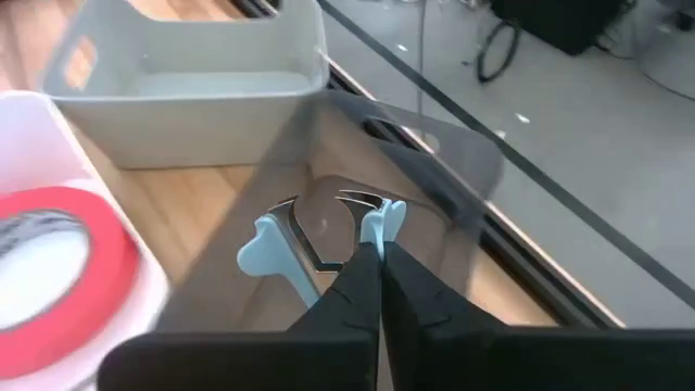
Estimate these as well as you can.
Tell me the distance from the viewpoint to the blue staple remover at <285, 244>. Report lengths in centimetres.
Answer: about 13.3 cm
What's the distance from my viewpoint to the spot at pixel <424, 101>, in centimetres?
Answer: about 164.5 cm
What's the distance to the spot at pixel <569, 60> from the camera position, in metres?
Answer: about 1.912 m
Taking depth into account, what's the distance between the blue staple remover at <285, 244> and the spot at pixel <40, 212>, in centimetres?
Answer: about 21.3 cm
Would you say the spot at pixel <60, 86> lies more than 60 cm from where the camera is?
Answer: no
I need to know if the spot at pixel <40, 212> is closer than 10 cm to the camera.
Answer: no
